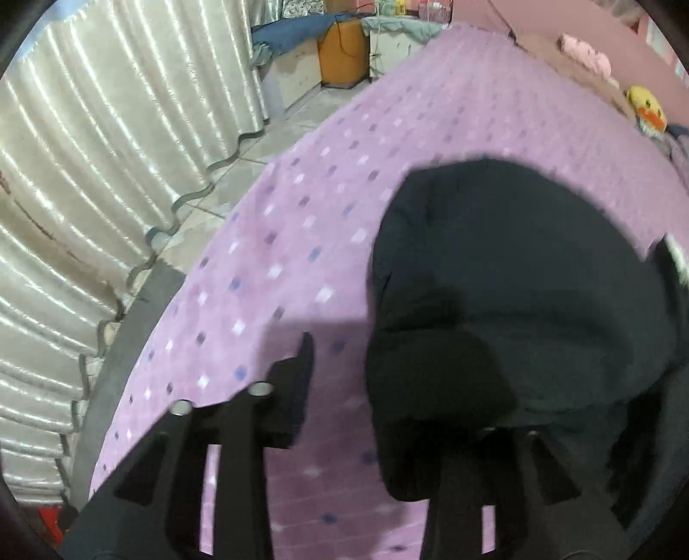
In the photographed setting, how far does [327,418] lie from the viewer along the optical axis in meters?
0.155

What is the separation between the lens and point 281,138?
107.4 cm

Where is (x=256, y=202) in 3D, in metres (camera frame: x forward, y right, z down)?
(0.247, -0.087, -0.075)

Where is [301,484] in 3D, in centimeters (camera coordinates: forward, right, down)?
(13.4, -2.8, 13.4)

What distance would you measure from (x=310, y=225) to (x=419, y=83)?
365 mm

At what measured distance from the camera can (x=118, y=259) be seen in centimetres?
70.3

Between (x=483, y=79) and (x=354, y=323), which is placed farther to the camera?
(x=483, y=79)

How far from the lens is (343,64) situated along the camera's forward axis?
111.4 centimetres

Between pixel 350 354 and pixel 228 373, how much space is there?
89mm

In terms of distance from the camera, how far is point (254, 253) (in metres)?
0.217

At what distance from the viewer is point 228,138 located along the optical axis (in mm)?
956

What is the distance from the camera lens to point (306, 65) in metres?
1.053

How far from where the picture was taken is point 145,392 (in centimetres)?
16.7

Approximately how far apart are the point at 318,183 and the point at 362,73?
4.881ft

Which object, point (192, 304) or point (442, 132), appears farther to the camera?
point (442, 132)

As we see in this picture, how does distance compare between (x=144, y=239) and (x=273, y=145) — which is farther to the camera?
(x=273, y=145)

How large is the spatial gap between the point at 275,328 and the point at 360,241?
0.313ft

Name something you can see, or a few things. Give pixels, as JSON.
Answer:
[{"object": "silvery curtain", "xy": [107, 172]}]
